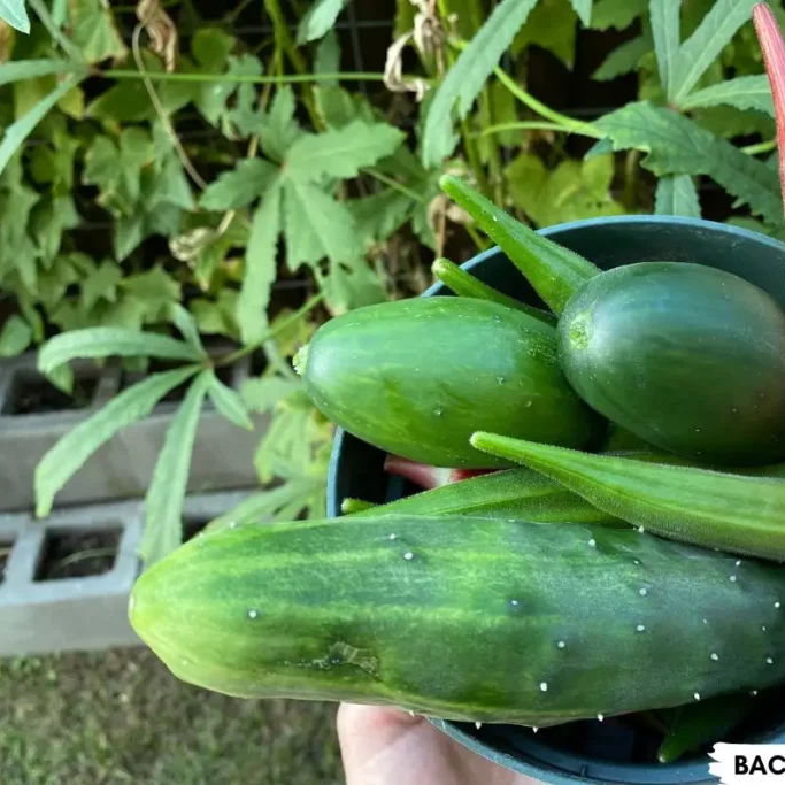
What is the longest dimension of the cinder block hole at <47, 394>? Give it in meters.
0.13
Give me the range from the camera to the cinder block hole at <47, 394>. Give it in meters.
1.80
